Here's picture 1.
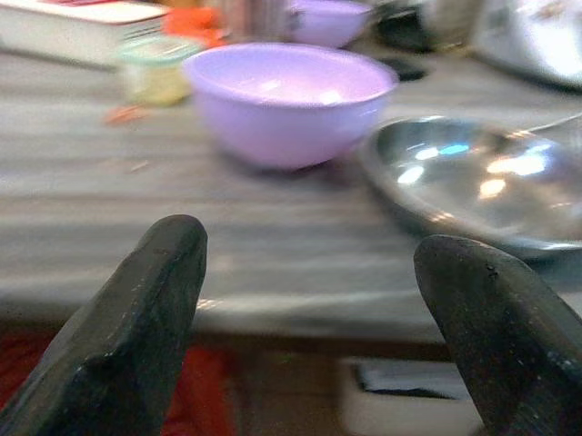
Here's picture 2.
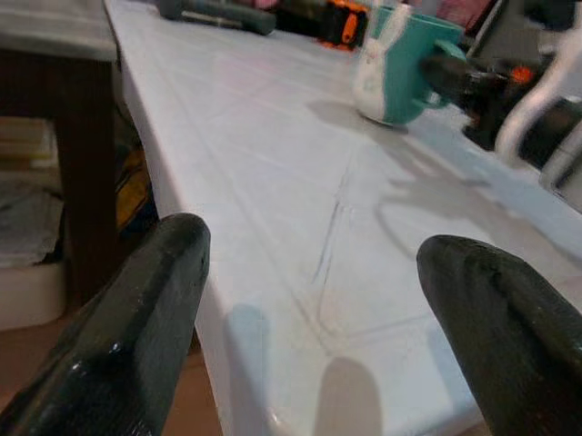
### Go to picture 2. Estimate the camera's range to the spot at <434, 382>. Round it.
14cm

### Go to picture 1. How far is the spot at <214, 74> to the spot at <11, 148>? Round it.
15cm

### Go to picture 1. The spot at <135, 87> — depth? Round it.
34cm

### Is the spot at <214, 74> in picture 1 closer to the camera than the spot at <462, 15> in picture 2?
yes

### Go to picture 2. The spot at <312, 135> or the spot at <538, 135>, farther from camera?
the spot at <312, 135>

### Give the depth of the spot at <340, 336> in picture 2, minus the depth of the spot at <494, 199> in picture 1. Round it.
-10cm

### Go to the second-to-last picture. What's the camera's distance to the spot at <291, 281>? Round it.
17cm

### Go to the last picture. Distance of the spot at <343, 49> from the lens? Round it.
76cm

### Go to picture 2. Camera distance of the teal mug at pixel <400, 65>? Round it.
32cm

